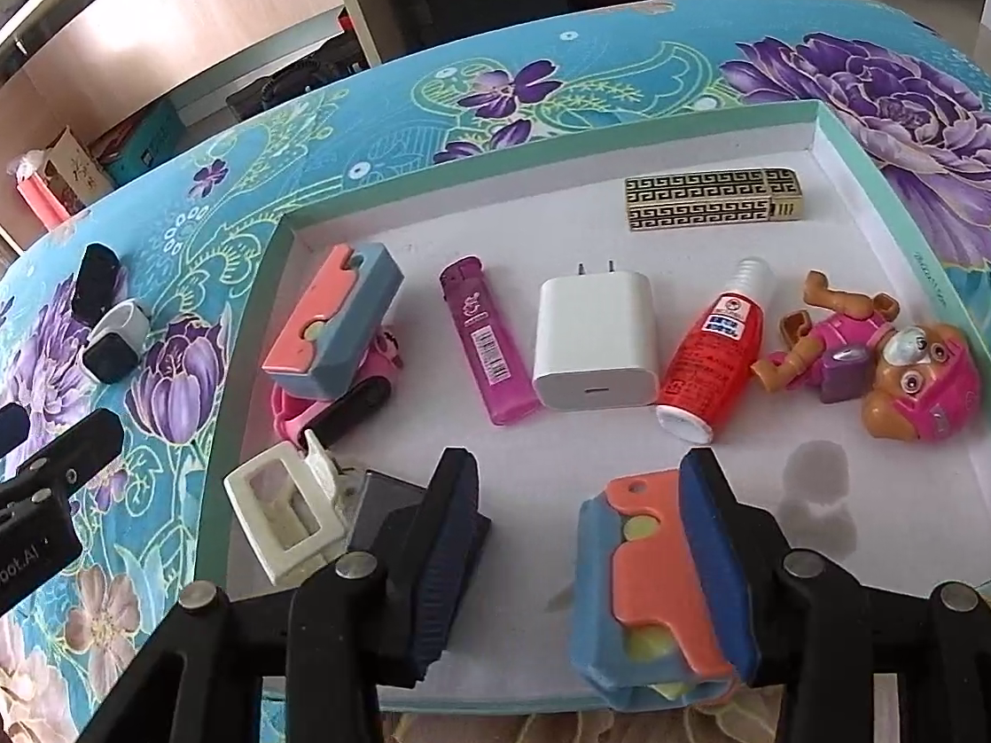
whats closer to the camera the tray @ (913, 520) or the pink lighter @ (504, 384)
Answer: The tray
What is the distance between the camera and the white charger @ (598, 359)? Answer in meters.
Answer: 0.178 m
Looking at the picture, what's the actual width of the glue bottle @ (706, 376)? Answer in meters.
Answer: 0.025 m
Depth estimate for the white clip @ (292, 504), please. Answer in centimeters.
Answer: 16.9 cm
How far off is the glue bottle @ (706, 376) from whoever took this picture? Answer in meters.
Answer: 0.174 m
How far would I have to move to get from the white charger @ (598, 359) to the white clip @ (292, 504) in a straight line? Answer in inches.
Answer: 4.8 in
